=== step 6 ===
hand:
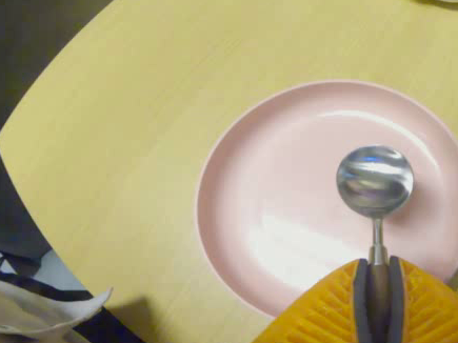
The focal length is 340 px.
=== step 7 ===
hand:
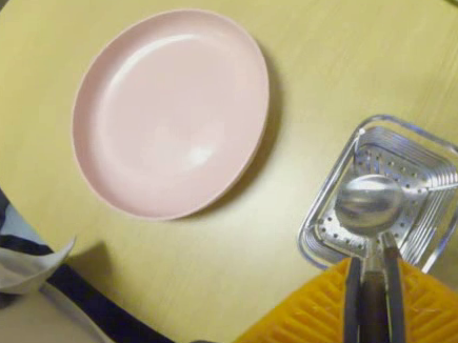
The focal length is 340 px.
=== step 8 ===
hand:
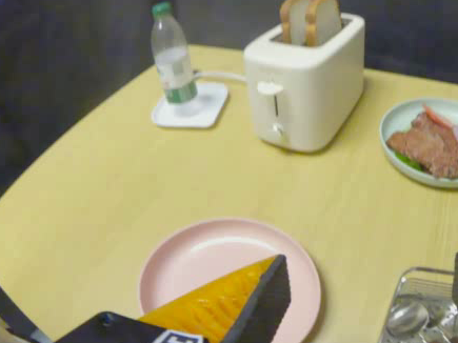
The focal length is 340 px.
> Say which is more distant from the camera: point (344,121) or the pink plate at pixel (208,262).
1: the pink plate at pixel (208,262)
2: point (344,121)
2: point (344,121)
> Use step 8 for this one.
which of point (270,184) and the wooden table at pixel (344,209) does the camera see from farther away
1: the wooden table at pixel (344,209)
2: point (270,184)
2: point (270,184)
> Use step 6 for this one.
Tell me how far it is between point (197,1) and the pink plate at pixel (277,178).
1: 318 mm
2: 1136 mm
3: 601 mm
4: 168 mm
1: 318 mm
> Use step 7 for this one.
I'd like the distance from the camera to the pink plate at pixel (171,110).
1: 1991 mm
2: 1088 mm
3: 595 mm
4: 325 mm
4: 325 mm
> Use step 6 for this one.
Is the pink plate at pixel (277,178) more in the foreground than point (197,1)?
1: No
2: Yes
2: Yes
